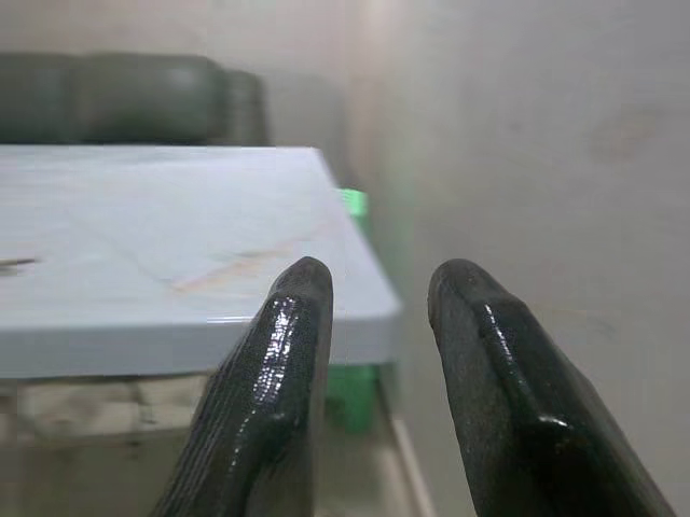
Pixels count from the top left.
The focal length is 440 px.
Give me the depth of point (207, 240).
Roughly 17.8 in from the viewpoint.

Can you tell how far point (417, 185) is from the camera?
Somewhere near 35.4 in.

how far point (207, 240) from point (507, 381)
Somewhere around 16.7 in.

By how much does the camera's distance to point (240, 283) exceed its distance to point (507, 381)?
By about 11.4 in.

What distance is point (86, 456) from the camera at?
32.4 in or so.

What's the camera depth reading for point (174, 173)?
Its depth is about 32.4 in.

